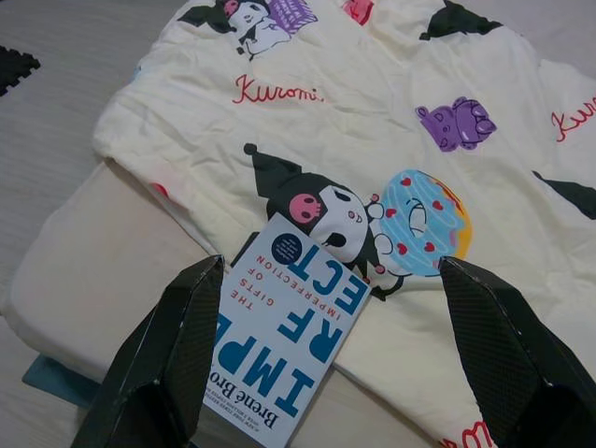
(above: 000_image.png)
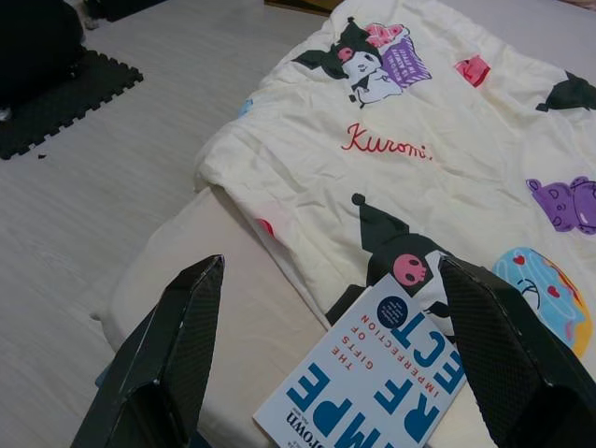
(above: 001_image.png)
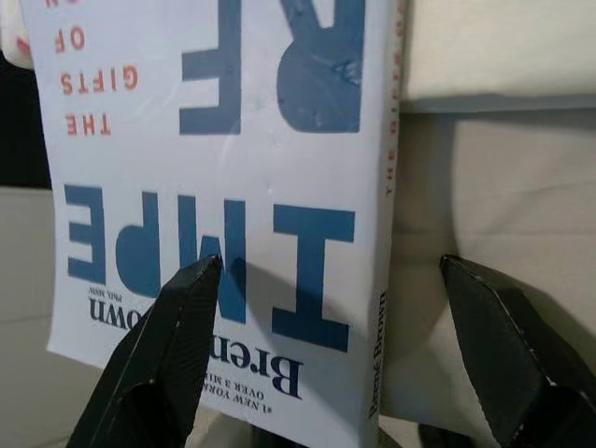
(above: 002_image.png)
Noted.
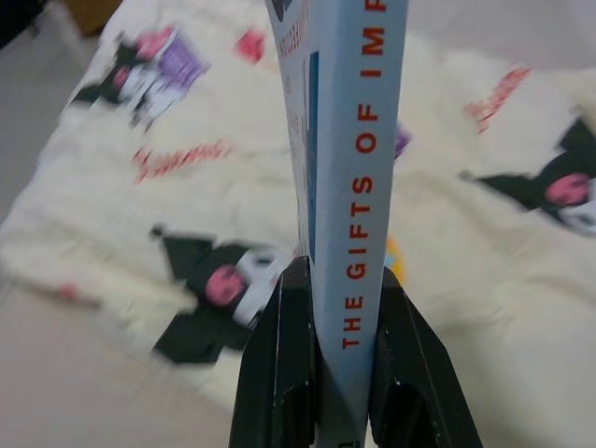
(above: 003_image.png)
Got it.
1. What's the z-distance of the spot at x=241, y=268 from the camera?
About 41.3 cm
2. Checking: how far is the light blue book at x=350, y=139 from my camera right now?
About 5.9 cm
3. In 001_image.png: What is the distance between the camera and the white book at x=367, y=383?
About 37.0 cm
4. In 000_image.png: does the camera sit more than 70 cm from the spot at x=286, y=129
No
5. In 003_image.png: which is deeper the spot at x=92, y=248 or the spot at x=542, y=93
The spot at x=542, y=93
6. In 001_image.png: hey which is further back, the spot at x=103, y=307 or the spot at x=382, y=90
The spot at x=382, y=90
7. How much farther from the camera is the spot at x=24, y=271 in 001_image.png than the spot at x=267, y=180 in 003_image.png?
40.3 cm
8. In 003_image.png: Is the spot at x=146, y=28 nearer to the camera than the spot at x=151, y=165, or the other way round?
The spot at x=151, y=165
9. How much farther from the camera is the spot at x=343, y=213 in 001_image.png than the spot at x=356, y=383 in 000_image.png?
9.6 cm
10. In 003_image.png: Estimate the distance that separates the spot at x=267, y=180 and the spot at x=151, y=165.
About 16.1 cm
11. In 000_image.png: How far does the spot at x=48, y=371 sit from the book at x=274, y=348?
About 38.4 cm
